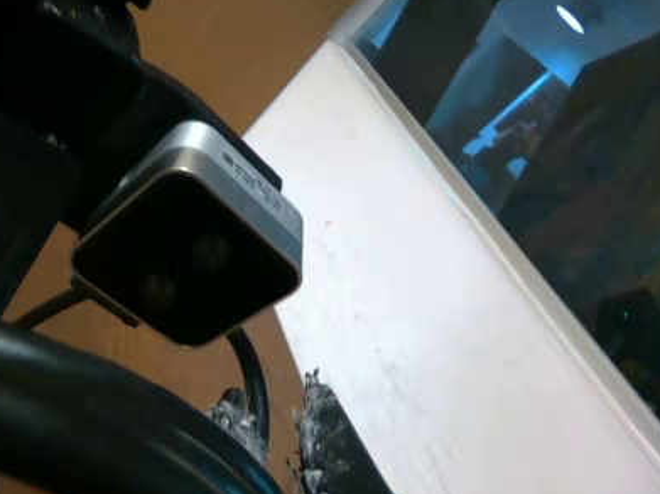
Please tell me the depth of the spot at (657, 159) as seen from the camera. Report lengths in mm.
821 millimeters, roughly.
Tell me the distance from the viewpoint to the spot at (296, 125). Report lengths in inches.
Maybe 42.4 inches.
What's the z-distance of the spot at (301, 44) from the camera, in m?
Roughly 1.068 meters.
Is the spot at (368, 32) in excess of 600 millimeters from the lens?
yes
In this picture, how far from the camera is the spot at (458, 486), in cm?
The spot at (458, 486) sits about 68.3 centimeters away.
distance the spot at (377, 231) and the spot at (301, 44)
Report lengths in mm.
approx 437 millimeters
